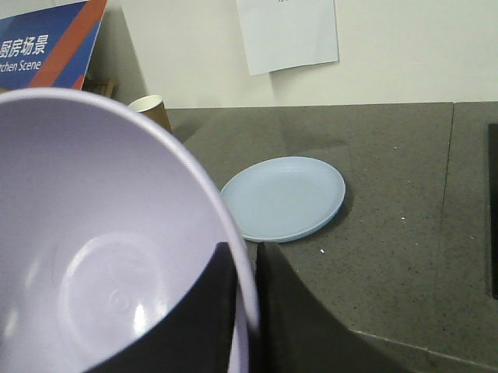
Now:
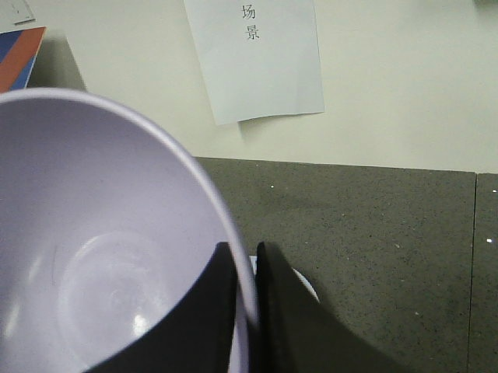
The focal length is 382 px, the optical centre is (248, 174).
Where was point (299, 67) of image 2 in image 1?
[319, 23]
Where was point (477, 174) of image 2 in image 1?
[454, 104]
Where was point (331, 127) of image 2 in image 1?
[343, 73]
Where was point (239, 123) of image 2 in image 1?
[269, 73]
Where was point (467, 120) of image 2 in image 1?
[447, 59]
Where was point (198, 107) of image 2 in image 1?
[234, 63]
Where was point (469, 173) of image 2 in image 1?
[448, 103]
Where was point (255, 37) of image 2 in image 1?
[286, 0]
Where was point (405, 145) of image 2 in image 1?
[401, 84]
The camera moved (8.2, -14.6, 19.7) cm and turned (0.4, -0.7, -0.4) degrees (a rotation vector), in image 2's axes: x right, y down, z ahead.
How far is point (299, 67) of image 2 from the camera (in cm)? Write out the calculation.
In image 1: (319, 23)
Lens distortion: small
Corrected for the turn = (319, 23) rotated by (-0.4, 0.7, 0.4) degrees = (325, 26)
Parallax in y = 26 - 67 = -41 px
Pixels from centre = 26 - 174 = -148 px
Depth = (focal length * move down - pixels from centre * move ahead) / parallax = (382 * (-14.6) - (-148) * 19.7) / (-41) = (-5577.2 - (-2915.6)) / (-41) = -2661.6 / (-41) = 64.9 cm
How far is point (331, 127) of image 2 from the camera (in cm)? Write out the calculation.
In image 1: (343, 73)
Lens distortion: small
Corrected for the turn = (343, 73) rotated by (-0.4, 0.7, 0.4) degrees = (348, 76)
Parallax in y = 76 - 127 = -51 px
Pixels from centre = 76 - 174 = -98 px
Depth = (focal length * move down - pixels from centre * move ahead) / parallax = (382 * (-14.6) - (-98) * 19.7) / (-51) = (-5577.2 - (-1930.6)) / (-51) = -3646.6 / (-51) = 71.5 cm
